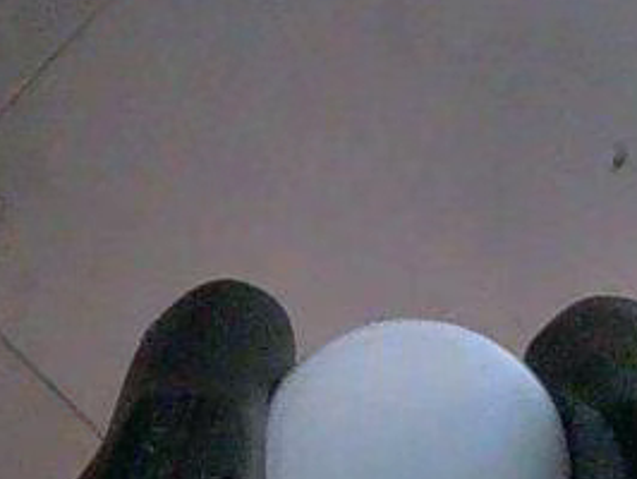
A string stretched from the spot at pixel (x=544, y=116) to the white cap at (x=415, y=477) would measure 24.7 inches.
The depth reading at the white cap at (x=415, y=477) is 3.2 inches.
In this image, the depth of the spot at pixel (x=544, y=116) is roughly 26.8 inches.
